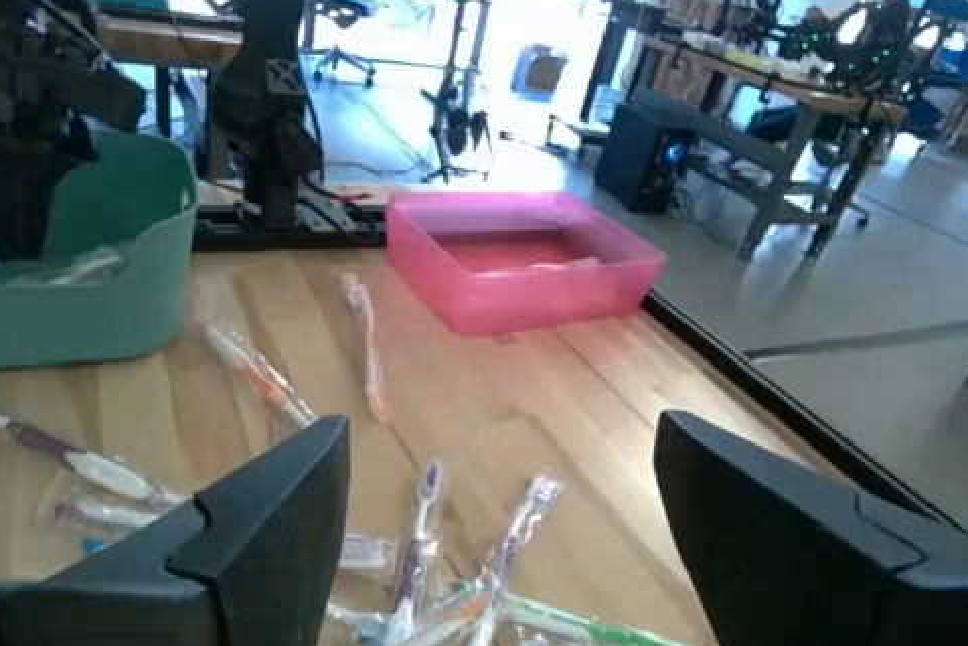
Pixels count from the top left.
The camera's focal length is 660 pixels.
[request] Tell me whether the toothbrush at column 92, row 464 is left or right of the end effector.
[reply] left
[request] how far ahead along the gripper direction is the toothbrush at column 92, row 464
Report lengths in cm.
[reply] 23.9
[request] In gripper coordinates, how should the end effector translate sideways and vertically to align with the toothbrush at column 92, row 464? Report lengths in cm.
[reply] left: 22.6, down: 15.2
